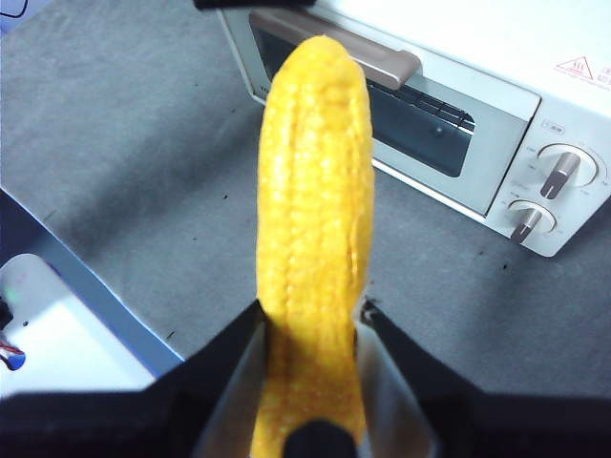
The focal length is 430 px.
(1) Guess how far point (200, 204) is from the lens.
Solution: 48.9 centimetres
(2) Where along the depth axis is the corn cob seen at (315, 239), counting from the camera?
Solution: 11.2 centimetres
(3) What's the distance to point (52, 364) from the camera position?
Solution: 42.5 centimetres
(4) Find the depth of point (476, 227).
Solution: 43.6 centimetres
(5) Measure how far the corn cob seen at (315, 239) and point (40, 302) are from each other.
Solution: 45.7 centimetres
